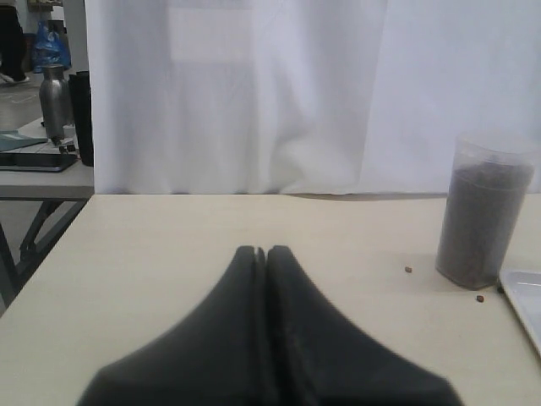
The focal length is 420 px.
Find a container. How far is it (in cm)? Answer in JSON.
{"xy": [483, 224], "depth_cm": 46.8}
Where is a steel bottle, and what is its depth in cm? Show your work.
Location: (52, 101)
Opposite edges: (50, 65), (60, 140)
Apparent size = √((60 - 50)² + (140 - 65)²) = 76 px
Physical size ≈ 18.4 cm
Depth = focal length · physical size / apparent size = 420 · 18.4 / 76 = 101.7 cm
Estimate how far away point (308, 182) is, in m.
0.74
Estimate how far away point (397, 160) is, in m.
0.72
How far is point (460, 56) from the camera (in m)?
0.66
